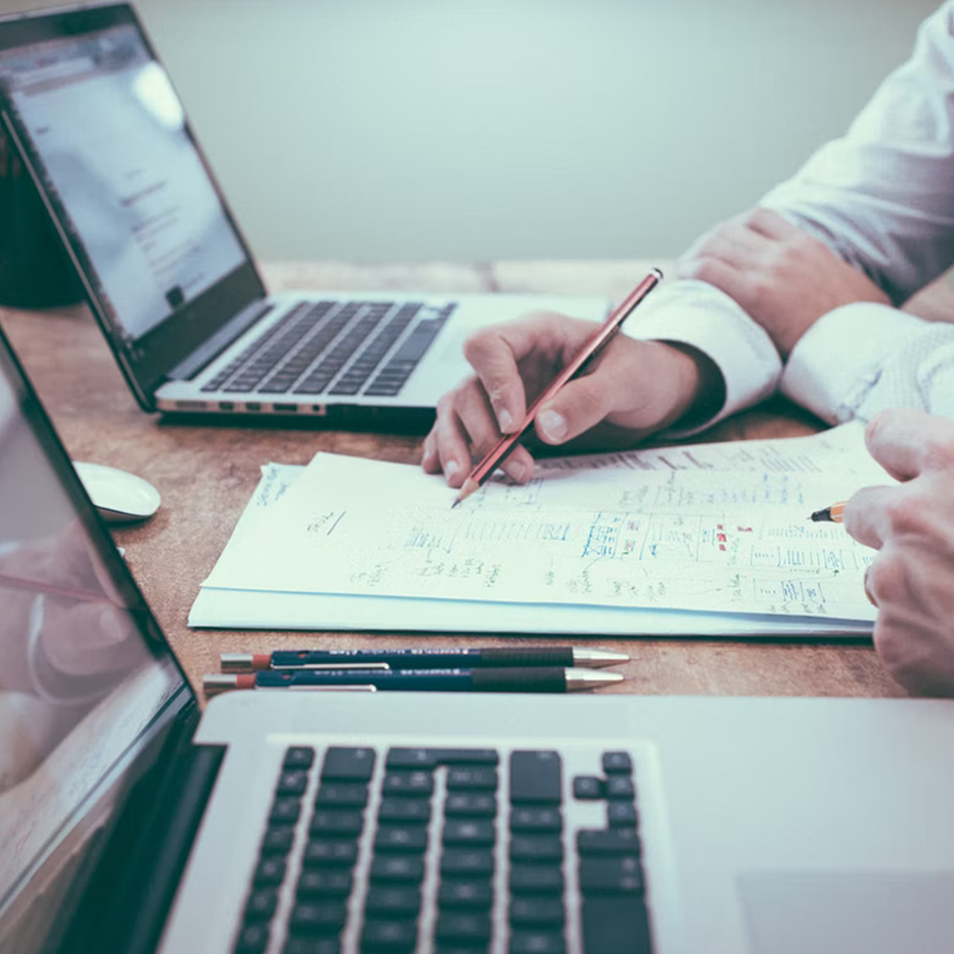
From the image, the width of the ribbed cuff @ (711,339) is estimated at 7.0 cm.
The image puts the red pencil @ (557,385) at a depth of 59.4 cm.
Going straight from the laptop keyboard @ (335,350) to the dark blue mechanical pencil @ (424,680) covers 27.9 cm.
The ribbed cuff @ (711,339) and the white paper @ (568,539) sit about 16.6 cm from each other.
